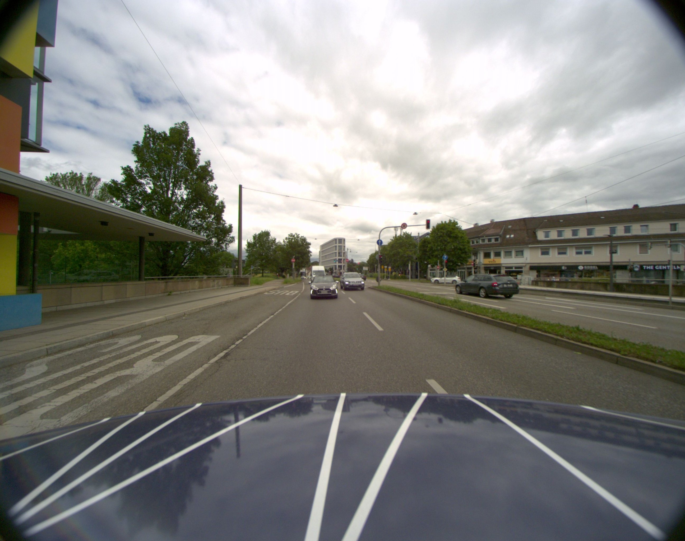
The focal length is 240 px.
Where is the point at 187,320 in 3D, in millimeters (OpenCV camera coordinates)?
(-5473, 1650, 8399)

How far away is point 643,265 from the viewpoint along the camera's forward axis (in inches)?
1374

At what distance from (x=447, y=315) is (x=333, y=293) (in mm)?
7331

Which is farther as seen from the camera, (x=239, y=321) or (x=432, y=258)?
(x=432, y=258)

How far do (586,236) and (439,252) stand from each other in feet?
71.5

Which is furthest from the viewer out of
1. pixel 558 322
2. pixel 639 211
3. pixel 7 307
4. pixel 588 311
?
pixel 639 211

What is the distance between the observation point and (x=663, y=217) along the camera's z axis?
117 feet

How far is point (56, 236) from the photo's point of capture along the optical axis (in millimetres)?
11433

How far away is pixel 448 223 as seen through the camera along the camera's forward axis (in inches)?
1721

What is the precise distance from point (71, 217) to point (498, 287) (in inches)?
723

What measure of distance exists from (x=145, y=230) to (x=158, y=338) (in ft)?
19.3

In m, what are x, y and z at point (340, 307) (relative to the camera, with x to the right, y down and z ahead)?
(-0.18, 1.67, 11.89)

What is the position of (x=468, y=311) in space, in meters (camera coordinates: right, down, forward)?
(4.56, 1.39, 8.84)

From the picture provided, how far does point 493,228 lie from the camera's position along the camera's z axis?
48126 mm

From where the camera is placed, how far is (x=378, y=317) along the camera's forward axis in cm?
920

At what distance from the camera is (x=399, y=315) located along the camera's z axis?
378 inches

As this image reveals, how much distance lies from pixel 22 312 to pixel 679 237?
199ft

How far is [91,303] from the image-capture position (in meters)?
9.45

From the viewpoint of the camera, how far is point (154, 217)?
711 inches

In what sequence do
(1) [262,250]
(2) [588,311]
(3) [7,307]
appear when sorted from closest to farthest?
(3) [7,307] → (2) [588,311] → (1) [262,250]

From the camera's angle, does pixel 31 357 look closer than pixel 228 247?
Yes

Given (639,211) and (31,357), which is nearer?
(31,357)

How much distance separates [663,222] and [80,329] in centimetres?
5960
